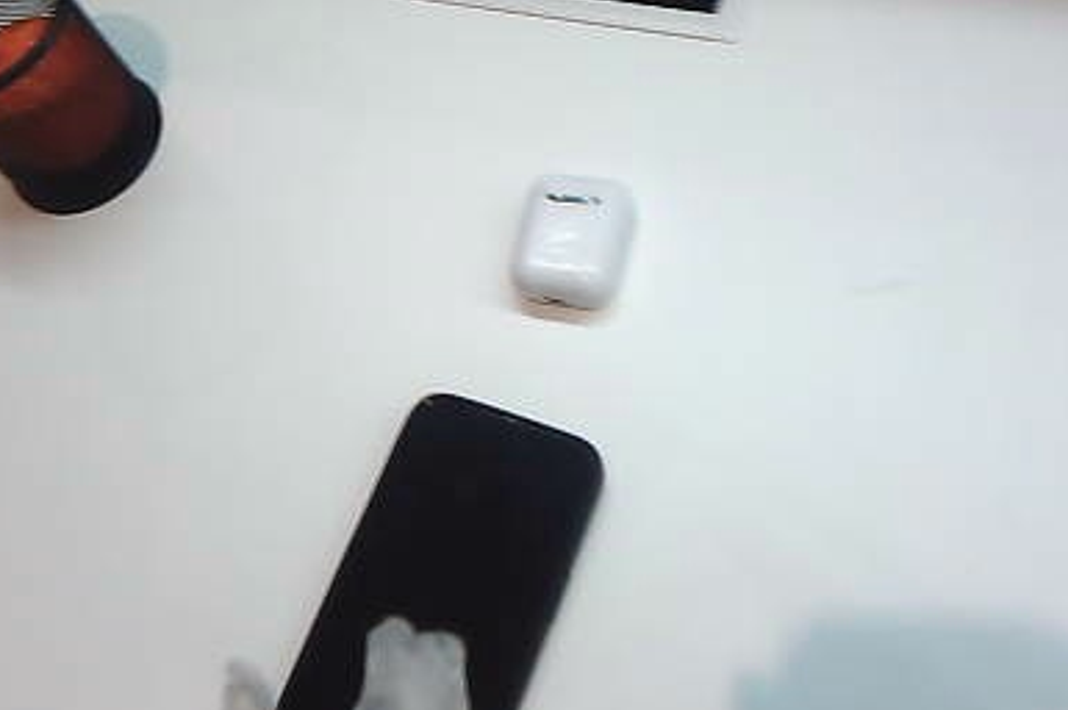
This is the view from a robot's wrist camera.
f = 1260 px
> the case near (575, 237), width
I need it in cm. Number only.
4
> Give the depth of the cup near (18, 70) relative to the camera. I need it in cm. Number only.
53
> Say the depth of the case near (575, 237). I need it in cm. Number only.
50
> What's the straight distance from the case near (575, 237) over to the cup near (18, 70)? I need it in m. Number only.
0.24
